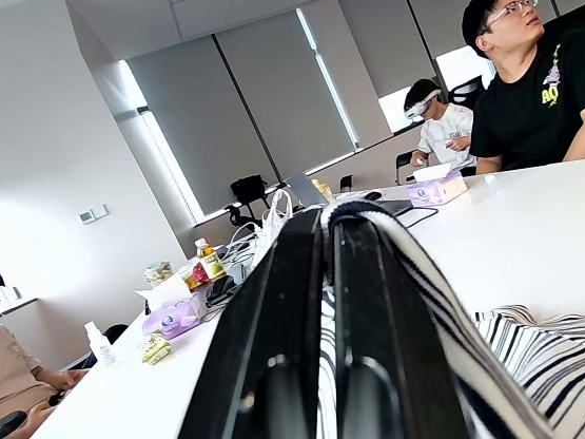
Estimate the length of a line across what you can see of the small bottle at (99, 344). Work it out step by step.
Real size ~ 10.9 cm
Edge pixels: (89, 322), (110, 366)
Size in pixels = sqrt((110 - 89)**2 + (366 - 322)**2) = 49 px
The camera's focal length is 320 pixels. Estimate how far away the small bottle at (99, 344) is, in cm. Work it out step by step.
Depth = focal length * real size / size in pixels = 320 * 10.9 / 49 = 71.2 cm
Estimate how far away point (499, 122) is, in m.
1.14
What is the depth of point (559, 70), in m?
0.95
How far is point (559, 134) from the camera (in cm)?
100.3
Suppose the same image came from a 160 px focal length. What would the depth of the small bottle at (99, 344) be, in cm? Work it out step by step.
Depth = focal length * real size / size in pixels = 160 * 10.9 / 49 = 35.6 cm
